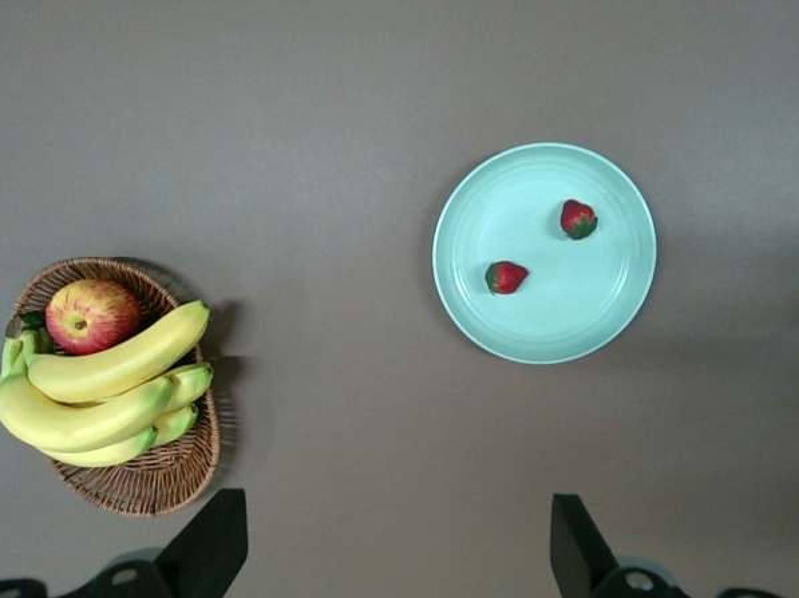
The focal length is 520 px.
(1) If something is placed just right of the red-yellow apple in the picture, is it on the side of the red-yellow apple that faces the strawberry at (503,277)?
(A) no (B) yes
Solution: (B) yes
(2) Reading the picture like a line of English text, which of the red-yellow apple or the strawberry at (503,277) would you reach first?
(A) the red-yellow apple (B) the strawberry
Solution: (A) the red-yellow apple
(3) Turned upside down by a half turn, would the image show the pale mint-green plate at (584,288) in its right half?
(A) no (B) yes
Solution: (A) no
